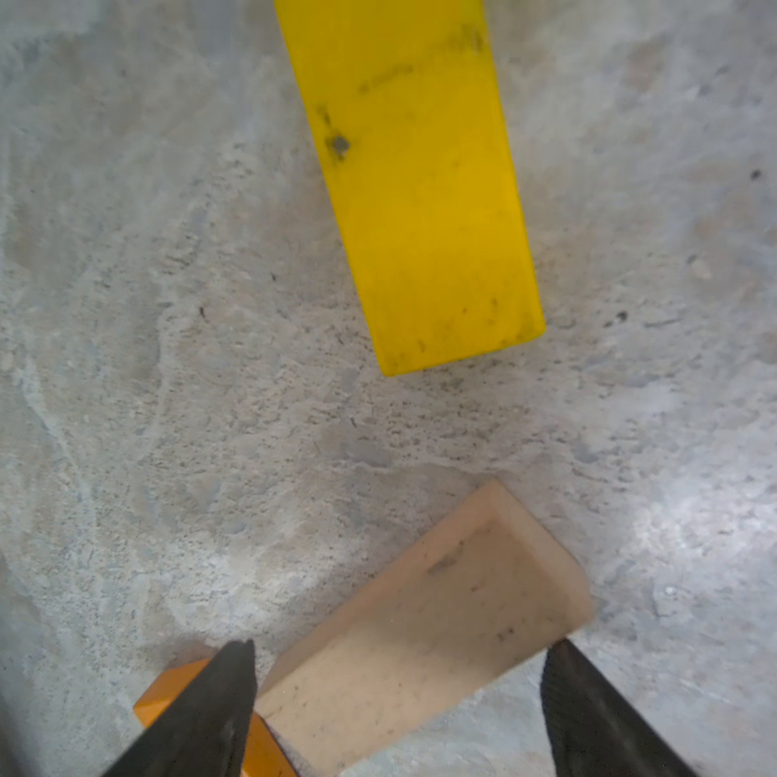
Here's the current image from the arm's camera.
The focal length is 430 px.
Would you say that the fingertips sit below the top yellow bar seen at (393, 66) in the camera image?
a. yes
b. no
a

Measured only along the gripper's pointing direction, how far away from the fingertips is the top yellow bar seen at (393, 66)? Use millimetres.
16mm

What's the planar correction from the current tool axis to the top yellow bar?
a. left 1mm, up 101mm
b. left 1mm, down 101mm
a

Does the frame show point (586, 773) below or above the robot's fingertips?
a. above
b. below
b

